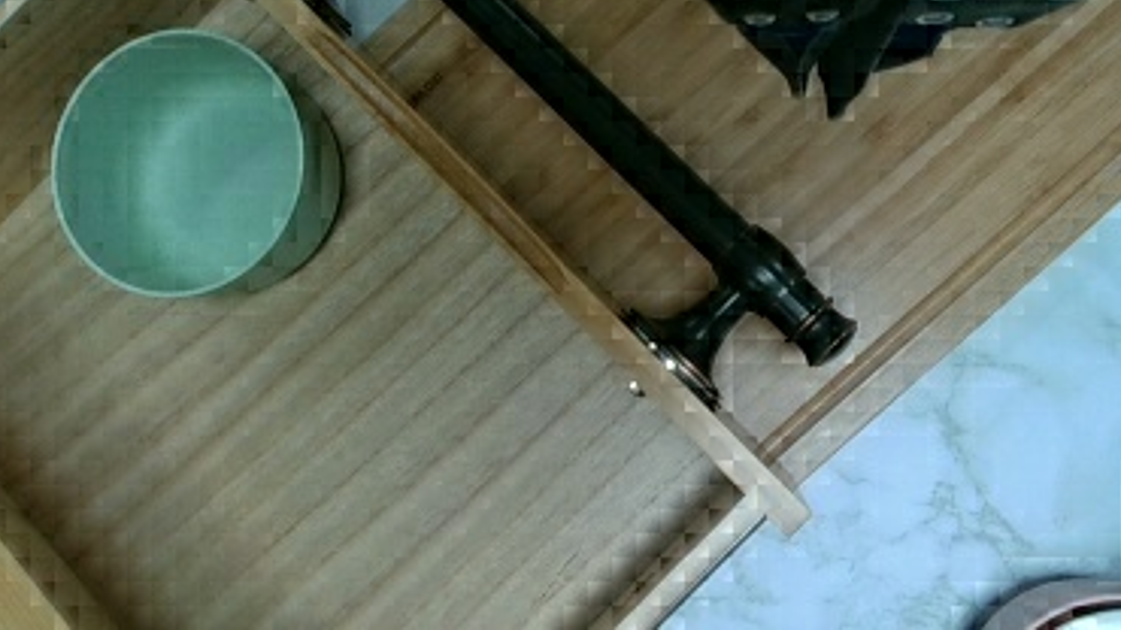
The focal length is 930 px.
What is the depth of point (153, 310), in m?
0.440
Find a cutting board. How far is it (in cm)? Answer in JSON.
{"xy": [952, 207], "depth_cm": 42.6}
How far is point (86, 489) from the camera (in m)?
0.434
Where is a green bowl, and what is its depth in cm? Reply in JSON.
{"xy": [186, 162], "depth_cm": 43.6}
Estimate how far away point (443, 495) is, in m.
0.421
